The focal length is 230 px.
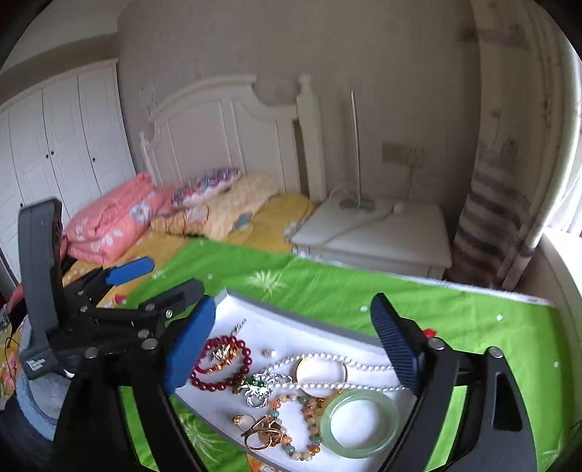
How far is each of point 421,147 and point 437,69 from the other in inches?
13.85

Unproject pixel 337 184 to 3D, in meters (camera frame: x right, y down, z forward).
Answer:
(0.217, -0.239, 1.020)

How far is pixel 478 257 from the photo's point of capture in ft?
1.688

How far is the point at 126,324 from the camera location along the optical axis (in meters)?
0.098

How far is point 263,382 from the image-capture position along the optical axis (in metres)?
0.205

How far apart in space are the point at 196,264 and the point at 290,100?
849mm

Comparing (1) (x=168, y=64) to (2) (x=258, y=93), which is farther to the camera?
(1) (x=168, y=64)

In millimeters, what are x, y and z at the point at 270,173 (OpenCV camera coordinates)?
(-104, -320, 1125)

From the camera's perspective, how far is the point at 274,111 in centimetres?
93.7

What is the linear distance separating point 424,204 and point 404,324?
937 mm

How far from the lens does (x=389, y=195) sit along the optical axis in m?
0.930

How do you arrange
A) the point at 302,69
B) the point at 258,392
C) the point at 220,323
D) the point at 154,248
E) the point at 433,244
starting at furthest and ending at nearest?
the point at 154,248 > the point at 302,69 > the point at 433,244 > the point at 220,323 > the point at 258,392

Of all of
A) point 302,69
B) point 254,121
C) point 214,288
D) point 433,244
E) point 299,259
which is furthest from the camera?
point 254,121

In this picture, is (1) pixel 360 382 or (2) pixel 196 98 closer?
(1) pixel 360 382

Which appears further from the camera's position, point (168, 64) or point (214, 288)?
point (168, 64)

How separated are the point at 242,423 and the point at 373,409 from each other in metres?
0.138

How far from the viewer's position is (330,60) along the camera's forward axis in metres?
0.728

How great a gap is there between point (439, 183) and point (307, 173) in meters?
0.598

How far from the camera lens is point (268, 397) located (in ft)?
0.662

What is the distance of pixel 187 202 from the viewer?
93.0cm

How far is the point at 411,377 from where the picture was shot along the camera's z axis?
0.065 metres

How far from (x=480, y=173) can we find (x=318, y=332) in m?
0.642

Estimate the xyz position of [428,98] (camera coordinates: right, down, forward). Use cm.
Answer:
(52.7, -53.3, 63.9)
